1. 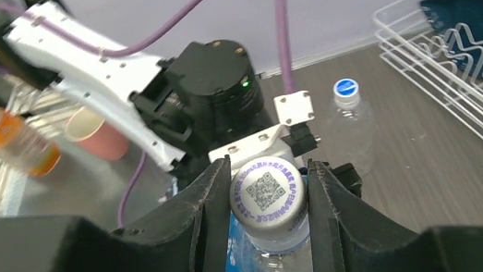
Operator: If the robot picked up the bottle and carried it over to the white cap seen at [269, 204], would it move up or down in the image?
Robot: down
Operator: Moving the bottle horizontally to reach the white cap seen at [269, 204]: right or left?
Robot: left
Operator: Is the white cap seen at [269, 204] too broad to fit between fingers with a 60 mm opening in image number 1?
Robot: no
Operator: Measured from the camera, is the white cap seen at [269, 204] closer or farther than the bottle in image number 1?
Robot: closer
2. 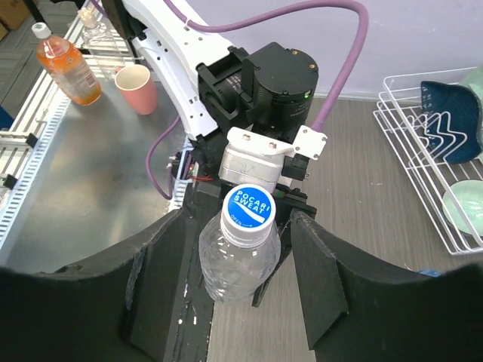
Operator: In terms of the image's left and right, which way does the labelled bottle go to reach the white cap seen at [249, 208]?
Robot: right
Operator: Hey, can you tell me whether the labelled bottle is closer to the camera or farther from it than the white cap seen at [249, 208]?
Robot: farther
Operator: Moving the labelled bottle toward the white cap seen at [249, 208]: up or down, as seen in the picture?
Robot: down
